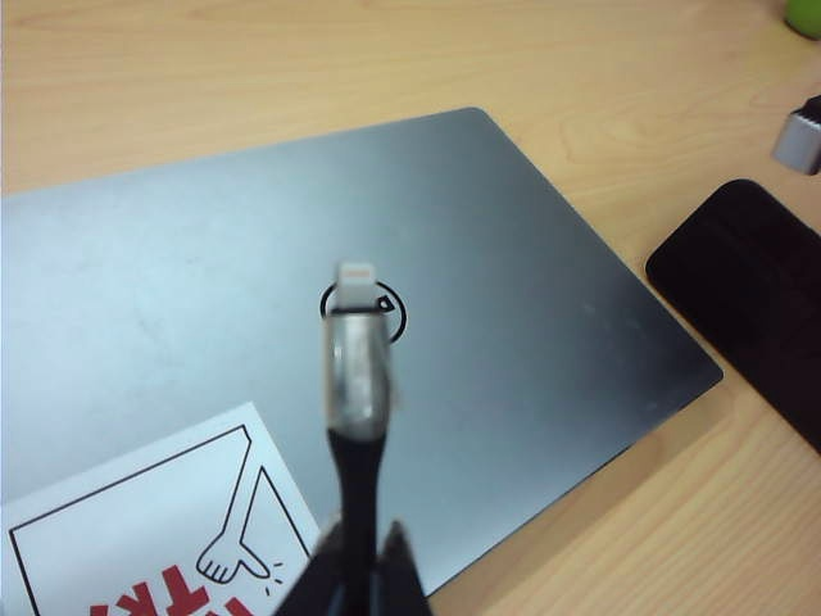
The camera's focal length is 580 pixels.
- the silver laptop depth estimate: 24.5 cm
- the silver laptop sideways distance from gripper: 9.9 cm left
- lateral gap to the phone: 18.1 cm right
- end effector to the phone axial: 22.7 cm
